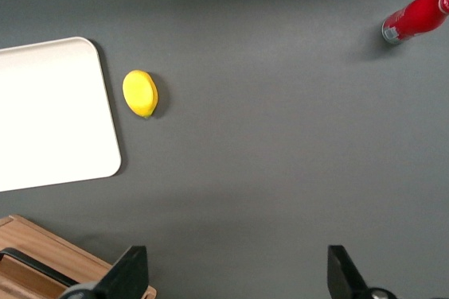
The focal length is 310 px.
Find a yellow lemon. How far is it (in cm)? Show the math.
Location: (139, 94)
Endpoints: (130, 72), (151, 115)
Span in pixels = sqrt((151 - 130)**2 + (115 - 72)**2) = 48 px
Physical span ~ 8.6 cm
Distance from the camera = focal length * physical span / span in pixels = 310 * 8.6 / 48 = 55.5 cm
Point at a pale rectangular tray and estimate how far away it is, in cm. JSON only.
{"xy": [52, 114], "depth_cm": 59.8}
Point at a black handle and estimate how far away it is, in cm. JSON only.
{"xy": [31, 264], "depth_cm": 51.2}
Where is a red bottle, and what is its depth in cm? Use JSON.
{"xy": [426, 13], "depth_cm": 43.3}
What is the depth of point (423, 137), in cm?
59.3
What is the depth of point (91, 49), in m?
0.577
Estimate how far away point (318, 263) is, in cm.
64.0
